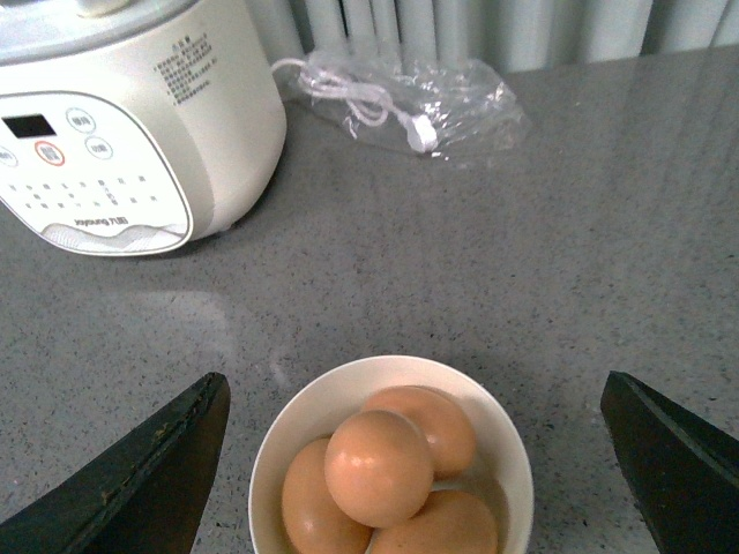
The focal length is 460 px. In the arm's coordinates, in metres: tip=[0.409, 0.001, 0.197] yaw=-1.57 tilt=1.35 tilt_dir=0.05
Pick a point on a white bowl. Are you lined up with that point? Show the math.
White bowl: pixel (301, 419)
Spot straight below the gripper: (443, 544)
Gap right in the picture ~ -0.061 m
Gap up in the picture ~ 0.057 m
Picture right, in the arm's axes = (cos(yaw), sin(yaw)) = (cos(-1.57), sin(-1.57)) = (0.001, -1.000)
Picture up, in the arm's axes = (-sin(yaw), cos(yaw)) = (1.000, 0.001)
Move = gap right * picture right + gap up * picture up = -0.061 * (0.001, -1.000) + 0.057 * (1.000, 0.001) = (0.057, 0.061) m
Goal = tip + move = (0.409, 0.001) + (0.057, 0.061) = (0.466, 0.062) m
Length of the move = sqrt(0.057**2 + 0.061**2) = 0.083 m
Lined up (within 0.02 m)? 0.083 >= 0.02, so no
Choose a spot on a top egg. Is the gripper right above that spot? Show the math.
Top egg: pixel (377, 465)
Spot straight below the gripper: (443, 544)
Gap right in the picture ~ -0.019 m
Gap up in the picture ~ 0.015 m
Picture right, in the arm's axes = (cos(yaw), sin(yaw)) = (cos(-1.57), sin(-1.57)) = (0.001, -1.000)
Picture up, in the arm's axes = (-sin(yaw), cos(yaw)) = (1.000, 0.001)
Move = gap right * picture right + gap up * picture up = -0.019 * (0.001, -1.000) + 0.015 * (1.000, 0.001) = (0.015, 0.019) m
Goal = tip + move = (0.409, 0.001) + (0.015, 0.019) = (0.424, 0.020) m
Length of the move = sqrt(0.015**2 + 0.019**2) = 0.024 m
Lined up (within 0.02 m)? 0.024 >= 0.02, so no
